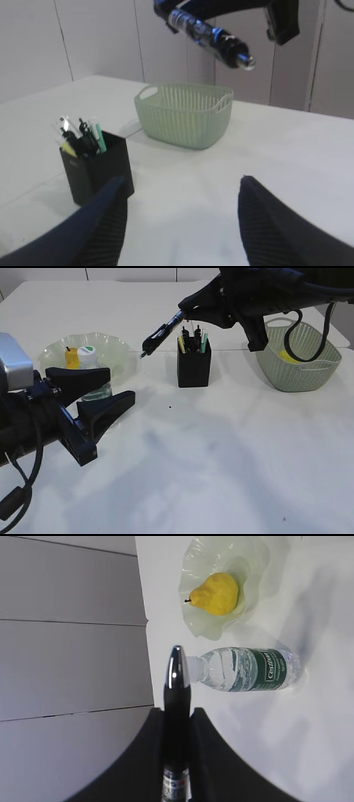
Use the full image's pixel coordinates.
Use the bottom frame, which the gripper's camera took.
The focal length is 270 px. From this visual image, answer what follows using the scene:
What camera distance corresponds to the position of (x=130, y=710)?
1.290 m

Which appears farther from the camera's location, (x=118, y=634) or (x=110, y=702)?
(x=118, y=634)

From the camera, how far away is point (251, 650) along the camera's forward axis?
35.9 cm

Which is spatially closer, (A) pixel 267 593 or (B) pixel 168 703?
(B) pixel 168 703

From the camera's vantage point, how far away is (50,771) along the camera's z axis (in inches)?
42.04

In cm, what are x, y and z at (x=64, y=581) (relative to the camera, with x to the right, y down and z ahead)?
(-55.4, -37.7, 133.9)

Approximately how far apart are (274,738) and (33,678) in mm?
1031

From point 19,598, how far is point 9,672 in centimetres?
33.9

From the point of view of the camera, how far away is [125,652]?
1371 mm

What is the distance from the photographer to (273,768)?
0.438m

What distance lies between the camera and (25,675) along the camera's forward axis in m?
1.128

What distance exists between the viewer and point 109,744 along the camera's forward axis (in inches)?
47.27

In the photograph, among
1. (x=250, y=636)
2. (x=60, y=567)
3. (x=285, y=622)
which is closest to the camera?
(x=285, y=622)

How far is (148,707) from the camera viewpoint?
1.337 m

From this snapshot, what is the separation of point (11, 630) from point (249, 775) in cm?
131.5

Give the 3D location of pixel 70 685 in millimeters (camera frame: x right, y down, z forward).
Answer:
(-470, 116, 1197)

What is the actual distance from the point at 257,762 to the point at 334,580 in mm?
309
